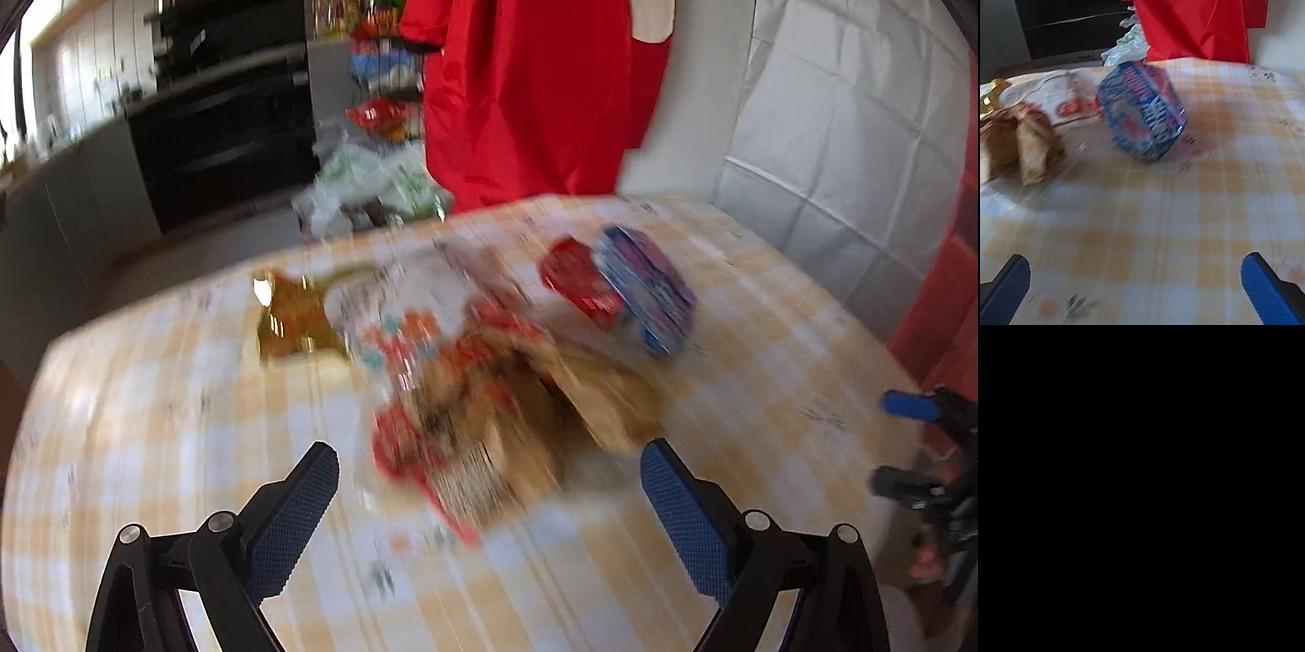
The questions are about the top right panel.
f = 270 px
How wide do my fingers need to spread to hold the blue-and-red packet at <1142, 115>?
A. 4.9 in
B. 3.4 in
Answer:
B
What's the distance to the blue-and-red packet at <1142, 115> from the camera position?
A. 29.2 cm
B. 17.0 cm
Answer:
A
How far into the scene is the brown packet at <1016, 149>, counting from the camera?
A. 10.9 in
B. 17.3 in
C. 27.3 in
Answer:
A
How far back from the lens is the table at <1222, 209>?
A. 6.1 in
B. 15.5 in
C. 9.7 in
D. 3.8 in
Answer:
C
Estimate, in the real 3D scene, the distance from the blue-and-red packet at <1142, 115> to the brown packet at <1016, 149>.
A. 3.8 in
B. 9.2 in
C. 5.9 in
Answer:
C
